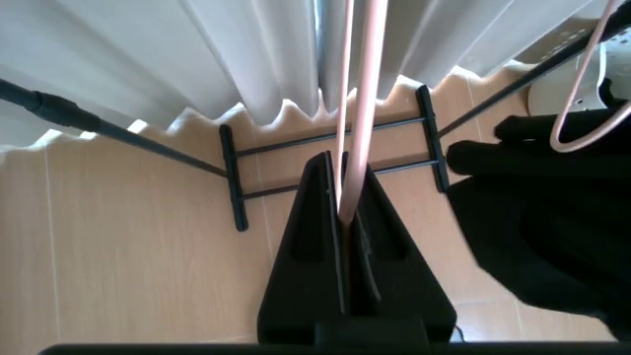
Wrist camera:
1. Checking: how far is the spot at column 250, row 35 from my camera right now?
The spot at column 250, row 35 sits 69.8 cm from the camera.
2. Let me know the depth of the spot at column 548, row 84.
By my estimate, the spot at column 548, row 84 is 105.7 cm from the camera.
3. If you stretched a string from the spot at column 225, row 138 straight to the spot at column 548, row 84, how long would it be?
The spot at column 225, row 138 and the spot at column 548, row 84 are 112.5 cm apart.
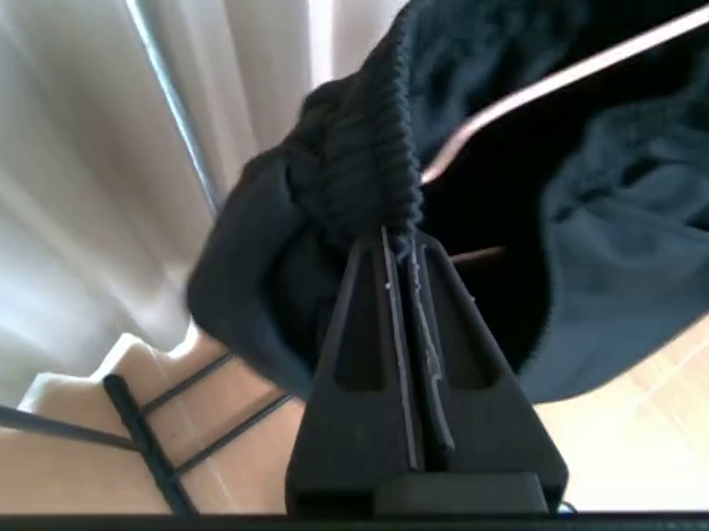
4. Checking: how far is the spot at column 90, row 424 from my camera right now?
The spot at column 90, row 424 sits 106.8 cm from the camera.
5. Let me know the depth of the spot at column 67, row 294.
By my estimate, the spot at column 67, row 294 is 81.5 cm from the camera.
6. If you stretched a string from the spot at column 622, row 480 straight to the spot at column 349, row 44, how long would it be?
The spot at column 622, row 480 and the spot at column 349, row 44 are 109.6 cm apart.
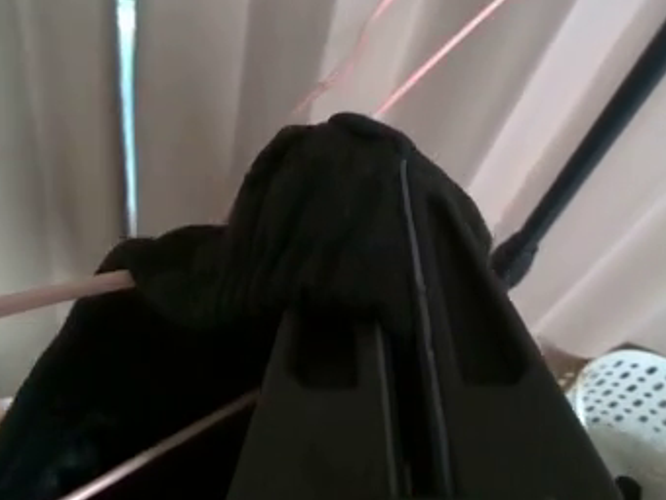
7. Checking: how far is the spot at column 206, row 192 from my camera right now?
The spot at column 206, row 192 sits 80.0 cm from the camera.
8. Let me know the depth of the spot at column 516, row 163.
By my estimate, the spot at column 516, row 163 is 70.1 cm from the camera.
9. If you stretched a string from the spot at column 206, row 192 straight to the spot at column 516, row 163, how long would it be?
The spot at column 206, row 192 and the spot at column 516, row 163 are 38.2 cm apart.
